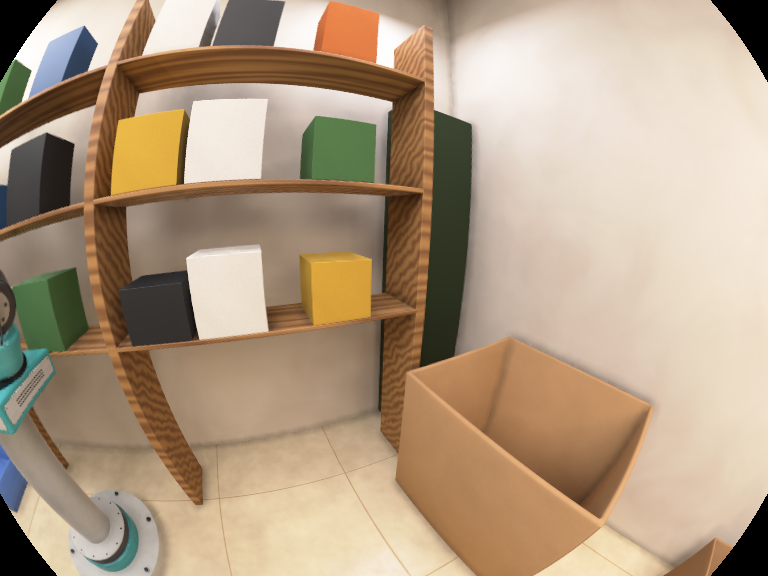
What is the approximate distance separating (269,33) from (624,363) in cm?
150.2

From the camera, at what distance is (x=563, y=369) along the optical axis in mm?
796

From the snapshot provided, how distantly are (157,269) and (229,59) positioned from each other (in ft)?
2.55

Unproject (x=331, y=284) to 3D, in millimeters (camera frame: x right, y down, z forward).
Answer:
(-145, -10, 717)

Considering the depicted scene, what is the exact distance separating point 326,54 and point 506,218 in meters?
0.93

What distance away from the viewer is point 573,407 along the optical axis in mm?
743

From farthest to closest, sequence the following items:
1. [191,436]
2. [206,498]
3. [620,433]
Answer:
[191,436], [206,498], [620,433]

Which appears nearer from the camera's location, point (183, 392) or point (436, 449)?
point (436, 449)

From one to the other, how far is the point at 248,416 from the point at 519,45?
7.135 ft

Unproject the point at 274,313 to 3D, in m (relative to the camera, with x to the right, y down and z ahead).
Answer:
(-0.353, 0.082, 0.793)

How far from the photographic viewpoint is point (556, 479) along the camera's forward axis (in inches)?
29.71

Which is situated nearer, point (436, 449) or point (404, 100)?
point (436, 449)

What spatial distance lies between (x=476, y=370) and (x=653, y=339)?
68.8 centimetres

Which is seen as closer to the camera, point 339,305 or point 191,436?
point 339,305

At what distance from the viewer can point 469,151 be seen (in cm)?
111.0

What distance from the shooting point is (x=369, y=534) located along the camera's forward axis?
681 millimetres

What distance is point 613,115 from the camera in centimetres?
50.0

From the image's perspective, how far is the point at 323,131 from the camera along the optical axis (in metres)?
0.59

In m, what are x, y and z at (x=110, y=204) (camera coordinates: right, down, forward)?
(-0.729, -0.222, 0.398)

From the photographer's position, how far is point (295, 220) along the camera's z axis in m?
0.98

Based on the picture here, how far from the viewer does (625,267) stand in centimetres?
59.2

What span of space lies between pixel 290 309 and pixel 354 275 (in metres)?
0.27

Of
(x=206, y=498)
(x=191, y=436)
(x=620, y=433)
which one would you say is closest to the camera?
(x=620, y=433)
